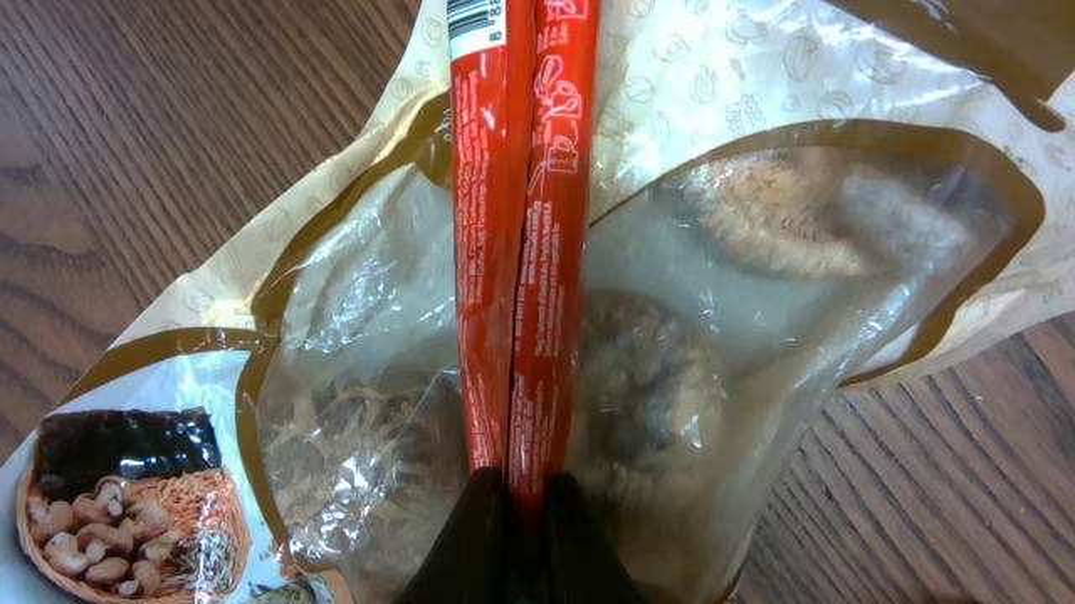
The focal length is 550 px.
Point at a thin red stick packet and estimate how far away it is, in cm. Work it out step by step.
Location: (573, 36)
Edges: (523, 255), (581, 259)
Span in pixels = √((581 - 523)² + (259 - 255)²) = 58 px
Physical span ≈ 1.0 cm
Distance from the camera = focal length · physical span / span in pixels = 550 · 1.0 / 58 = 9.5 cm
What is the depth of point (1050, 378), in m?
0.11
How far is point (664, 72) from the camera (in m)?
0.10
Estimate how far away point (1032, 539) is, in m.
0.11
